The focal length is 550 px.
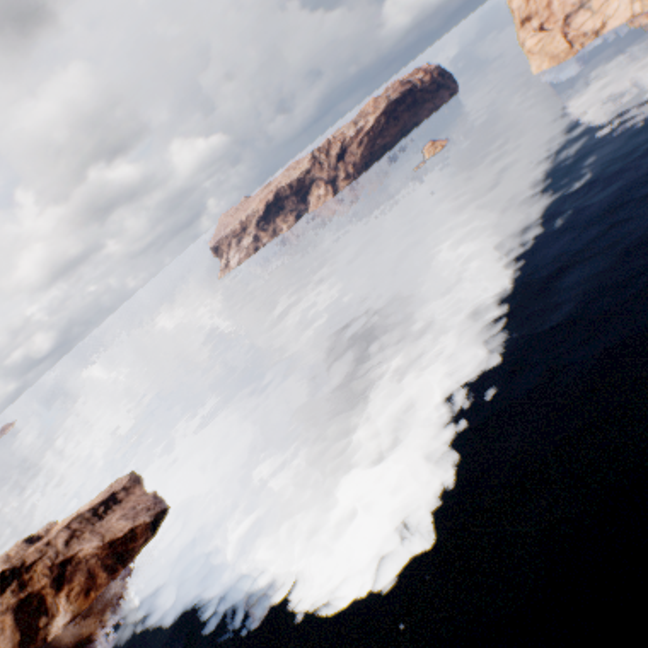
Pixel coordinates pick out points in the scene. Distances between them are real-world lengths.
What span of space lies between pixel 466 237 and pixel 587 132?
23.0 m

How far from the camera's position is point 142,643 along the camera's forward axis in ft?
162

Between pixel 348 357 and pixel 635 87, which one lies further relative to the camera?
pixel 635 87

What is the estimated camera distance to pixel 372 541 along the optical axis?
141 feet

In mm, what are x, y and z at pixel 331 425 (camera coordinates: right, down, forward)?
(679, 11790, 61989)

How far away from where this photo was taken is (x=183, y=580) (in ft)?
177

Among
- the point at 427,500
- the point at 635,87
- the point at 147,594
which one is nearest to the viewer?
the point at 427,500

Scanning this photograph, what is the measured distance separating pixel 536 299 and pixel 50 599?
216 feet

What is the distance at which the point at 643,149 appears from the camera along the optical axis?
70.8 meters

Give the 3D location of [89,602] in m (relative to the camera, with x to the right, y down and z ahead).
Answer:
(-29.01, 34.79, 61.83)

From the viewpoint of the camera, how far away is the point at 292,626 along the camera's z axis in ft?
132

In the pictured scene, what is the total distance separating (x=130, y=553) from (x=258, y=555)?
24.6 metres

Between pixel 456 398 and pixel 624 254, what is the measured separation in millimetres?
20200

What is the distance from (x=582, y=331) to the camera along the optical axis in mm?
49488

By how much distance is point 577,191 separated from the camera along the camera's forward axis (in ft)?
238

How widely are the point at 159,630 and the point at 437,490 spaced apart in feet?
100

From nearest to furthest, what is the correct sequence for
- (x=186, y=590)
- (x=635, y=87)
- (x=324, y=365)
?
(x=186, y=590)
(x=324, y=365)
(x=635, y=87)

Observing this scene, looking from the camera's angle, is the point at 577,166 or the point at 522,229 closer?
the point at 522,229

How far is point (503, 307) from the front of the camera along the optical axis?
2380 inches

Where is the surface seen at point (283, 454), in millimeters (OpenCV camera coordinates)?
(-4849, 15608, 63237)

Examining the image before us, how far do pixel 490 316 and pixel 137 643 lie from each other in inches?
1939

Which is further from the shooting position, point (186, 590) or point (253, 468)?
point (253, 468)

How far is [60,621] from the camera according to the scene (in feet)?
200
